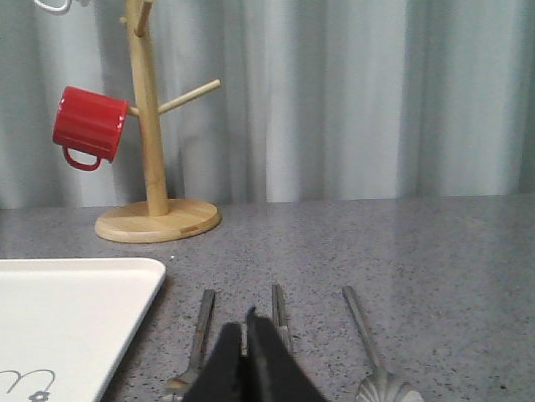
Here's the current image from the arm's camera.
Question: For alignment with the tray at 42,323, would you move the gripper left or right?
Answer: Confirmed: left.

Question: How long is a straight line from the fingertips to the fork at 192,356 in m?
Answer: Looks like 0.215 m.

Question: Quick check: fingertips to the tray at 42,323, along the approach axis, how far in m?
Answer: Something like 0.226 m.

